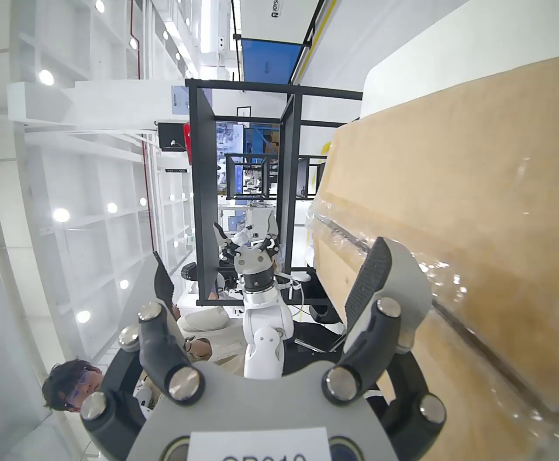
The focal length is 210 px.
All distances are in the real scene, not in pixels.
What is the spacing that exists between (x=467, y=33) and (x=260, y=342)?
589 mm

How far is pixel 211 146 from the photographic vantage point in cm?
81.7

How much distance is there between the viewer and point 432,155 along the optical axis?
0.139 m

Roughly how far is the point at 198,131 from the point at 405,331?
0.744 m

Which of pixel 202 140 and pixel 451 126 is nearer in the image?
pixel 451 126

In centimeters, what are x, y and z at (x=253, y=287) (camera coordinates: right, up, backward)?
(-4.2, -10.9, -42.6)

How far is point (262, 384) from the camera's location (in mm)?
60

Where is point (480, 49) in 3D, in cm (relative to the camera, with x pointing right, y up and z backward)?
(25.4, 23.0, -22.2)

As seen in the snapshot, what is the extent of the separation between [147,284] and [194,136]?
67.5cm

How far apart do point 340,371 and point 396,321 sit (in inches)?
1.00

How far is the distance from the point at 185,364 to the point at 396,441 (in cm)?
6.7

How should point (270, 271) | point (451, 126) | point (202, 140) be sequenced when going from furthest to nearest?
point (202, 140) > point (270, 271) > point (451, 126)

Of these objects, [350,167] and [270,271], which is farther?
[270,271]

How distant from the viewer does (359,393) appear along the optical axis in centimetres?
6.0

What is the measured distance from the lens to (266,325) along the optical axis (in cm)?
43.4

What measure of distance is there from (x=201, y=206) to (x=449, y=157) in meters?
0.671

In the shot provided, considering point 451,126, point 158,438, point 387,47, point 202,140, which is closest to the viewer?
point 158,438

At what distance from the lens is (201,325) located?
1.219 metres

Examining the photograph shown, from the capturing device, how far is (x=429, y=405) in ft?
0.210

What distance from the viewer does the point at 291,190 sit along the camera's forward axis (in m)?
0.718

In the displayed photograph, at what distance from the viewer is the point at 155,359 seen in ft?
0.206

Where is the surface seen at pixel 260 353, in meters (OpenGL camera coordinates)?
(-0.030, -0.239, -0.422)

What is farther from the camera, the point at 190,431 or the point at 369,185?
the point at 369,185
